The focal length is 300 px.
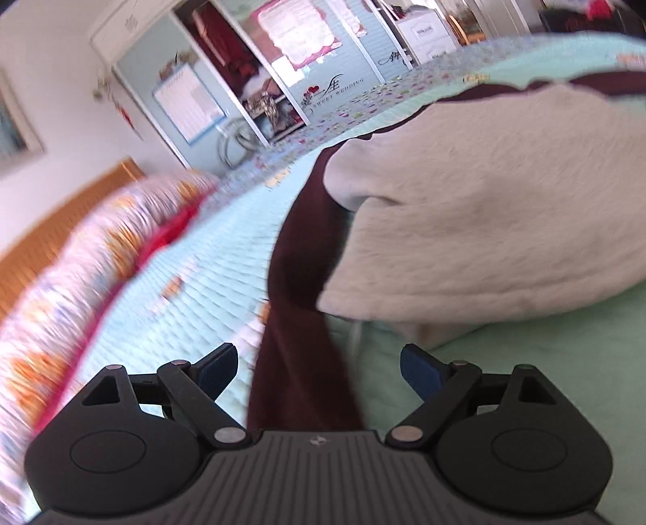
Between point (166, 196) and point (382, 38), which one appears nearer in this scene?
point (166, 196)

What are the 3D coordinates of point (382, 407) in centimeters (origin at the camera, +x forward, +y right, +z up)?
(15.0, 3.5, -7.2)

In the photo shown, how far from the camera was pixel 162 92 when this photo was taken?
76.42 inches

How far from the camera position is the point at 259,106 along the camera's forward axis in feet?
6.979

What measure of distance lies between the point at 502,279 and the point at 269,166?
100.2cm

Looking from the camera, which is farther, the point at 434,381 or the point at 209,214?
the point at 209,214

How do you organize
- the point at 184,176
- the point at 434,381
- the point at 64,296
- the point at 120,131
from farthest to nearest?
the point at 120,131, the point at 184,176, the point at 64,296, the point at 434,381

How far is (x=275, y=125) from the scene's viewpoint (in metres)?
2.236

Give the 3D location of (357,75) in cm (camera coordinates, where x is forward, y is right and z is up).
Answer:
(191.0, 30.5, 151.0)

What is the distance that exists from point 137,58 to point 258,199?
2390mm

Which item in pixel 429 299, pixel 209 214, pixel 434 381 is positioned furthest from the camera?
pixel 209 214

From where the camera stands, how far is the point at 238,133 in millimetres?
2206

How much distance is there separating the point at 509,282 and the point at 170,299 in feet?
1.840

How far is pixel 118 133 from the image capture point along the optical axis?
1667mm

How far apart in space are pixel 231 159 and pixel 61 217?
5.197 feet

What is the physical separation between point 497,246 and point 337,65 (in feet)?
7.646

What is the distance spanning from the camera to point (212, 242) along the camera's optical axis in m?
0.663

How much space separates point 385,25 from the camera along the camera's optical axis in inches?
65.33

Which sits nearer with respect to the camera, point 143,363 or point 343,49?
point 143,363

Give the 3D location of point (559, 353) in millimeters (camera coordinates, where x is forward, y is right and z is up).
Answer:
(107, 118, -38)

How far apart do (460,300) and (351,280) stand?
0.059m

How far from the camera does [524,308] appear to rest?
0.371ft

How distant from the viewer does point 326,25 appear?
167.1 cm
